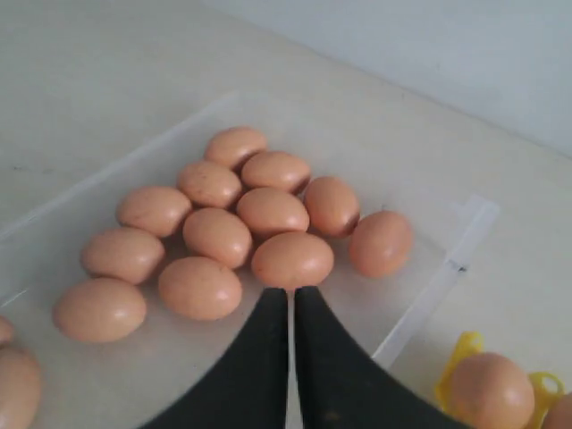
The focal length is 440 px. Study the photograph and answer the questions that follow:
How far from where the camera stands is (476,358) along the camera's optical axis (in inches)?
3.15

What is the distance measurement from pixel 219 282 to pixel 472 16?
344 mm

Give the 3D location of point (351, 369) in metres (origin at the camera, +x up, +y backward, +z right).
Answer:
(-0.029, -0.075, 0.011)

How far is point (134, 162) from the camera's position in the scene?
426 mm

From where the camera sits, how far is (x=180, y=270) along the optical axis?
0.976 ft

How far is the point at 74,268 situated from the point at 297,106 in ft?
0.91

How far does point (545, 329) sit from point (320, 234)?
0.18 metres

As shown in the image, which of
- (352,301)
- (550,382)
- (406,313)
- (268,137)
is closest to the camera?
(406,313)

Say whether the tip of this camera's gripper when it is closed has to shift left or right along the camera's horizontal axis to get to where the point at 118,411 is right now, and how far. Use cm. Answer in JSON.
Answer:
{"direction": "left", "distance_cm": 2.7}

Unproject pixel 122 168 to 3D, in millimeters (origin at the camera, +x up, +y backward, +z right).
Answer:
(28, -420, -154)

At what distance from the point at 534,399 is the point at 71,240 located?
1.199 ft

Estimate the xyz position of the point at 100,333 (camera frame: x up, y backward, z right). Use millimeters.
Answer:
(-85, -277, -115)

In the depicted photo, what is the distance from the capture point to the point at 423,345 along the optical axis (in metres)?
0.09

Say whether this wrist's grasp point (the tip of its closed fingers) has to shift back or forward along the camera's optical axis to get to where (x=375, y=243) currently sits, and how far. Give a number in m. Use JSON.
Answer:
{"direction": "forward", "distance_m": 0.190}

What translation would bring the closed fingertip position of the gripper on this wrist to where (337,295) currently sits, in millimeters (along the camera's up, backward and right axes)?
(-40, -214, 38)

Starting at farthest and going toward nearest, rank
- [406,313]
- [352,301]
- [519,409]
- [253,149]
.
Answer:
1. [253,149]
2. [352,301]
3. [406,313]
4. [519,409]

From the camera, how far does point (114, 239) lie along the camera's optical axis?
1.019ft

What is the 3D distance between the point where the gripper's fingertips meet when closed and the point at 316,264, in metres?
0.18

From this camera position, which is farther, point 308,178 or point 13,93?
point 13,93

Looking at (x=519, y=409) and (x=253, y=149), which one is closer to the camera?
(x=519, y=409)

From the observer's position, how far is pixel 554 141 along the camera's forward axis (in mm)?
444

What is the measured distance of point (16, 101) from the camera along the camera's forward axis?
1.596 ft

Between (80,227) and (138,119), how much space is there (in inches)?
5.77

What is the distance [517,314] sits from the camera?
332mm

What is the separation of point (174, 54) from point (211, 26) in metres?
0.08

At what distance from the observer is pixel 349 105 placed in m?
0.49
